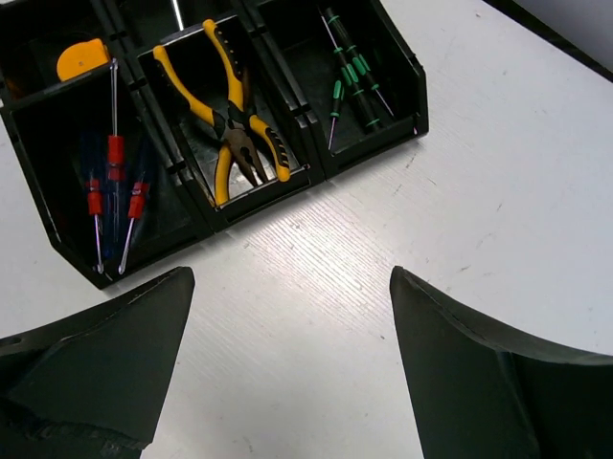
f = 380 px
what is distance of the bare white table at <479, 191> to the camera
40.3 centimetres

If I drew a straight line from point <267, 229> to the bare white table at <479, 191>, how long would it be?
23.1 centimetres

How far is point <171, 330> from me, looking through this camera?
12.8 centimetres

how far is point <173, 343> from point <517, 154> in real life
41.8 centimetres

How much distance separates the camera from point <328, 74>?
42.6 centimetres

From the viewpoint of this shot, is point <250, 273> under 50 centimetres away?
yes

